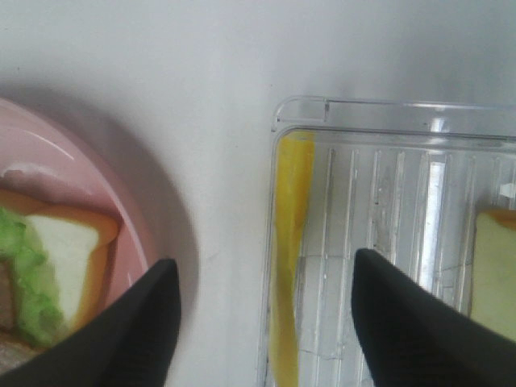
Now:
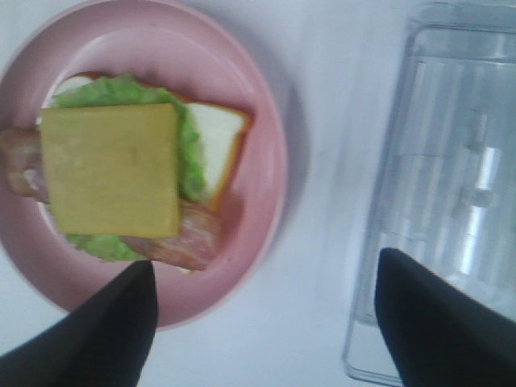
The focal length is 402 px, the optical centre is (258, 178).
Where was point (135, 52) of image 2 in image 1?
out of view
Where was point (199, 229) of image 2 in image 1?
hidden
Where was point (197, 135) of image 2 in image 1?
[43, 256]
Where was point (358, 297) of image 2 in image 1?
out of view
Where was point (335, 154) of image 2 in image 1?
[227, 258]
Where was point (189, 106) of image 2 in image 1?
[28, 220]
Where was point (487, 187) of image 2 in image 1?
hidden
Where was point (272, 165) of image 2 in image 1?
hidden
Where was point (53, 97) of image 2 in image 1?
out of view
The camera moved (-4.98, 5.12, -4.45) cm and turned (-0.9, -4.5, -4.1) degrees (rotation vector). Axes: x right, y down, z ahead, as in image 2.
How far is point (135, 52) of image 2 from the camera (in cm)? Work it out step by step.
Match in image 1: out of view, so can't triangulate
Estimated depth ≈ 25.6 cm
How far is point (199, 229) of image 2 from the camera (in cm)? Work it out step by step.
Match in image 1: hidden, so can't triangulate
Estimated depth ≈ 23.9 cm
